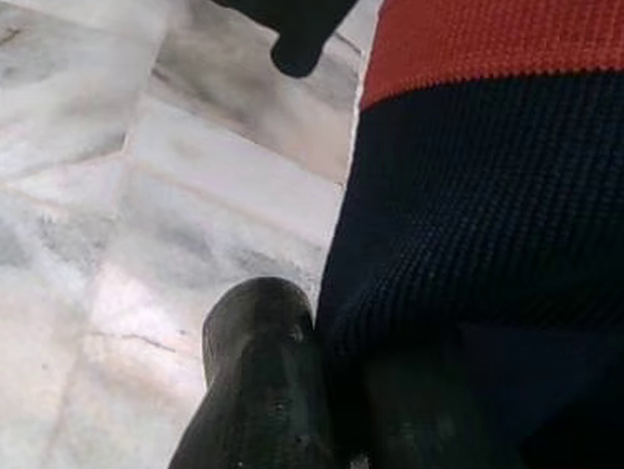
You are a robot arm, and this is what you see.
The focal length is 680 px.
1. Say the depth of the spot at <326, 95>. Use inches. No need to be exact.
Roughly 41 inches.
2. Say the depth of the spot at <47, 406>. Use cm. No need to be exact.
Close to 68 centimeters.
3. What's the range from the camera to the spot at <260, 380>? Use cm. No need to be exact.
Its depth is about 6 centimeters.
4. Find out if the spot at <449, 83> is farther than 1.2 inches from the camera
yes
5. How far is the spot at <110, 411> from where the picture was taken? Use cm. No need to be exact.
The camera is 70 centimeters from the spot at <110, 411>.
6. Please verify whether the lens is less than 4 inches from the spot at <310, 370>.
yes
